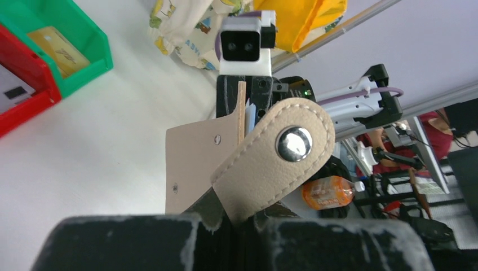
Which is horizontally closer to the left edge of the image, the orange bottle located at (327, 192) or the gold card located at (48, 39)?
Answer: the gold card
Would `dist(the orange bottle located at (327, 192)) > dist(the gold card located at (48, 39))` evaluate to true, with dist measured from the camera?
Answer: yes
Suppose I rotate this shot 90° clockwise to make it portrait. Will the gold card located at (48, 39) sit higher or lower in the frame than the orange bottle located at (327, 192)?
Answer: higher
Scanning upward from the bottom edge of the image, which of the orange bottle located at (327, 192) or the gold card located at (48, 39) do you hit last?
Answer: the gold card
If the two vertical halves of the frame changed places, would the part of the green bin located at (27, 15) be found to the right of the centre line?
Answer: yes
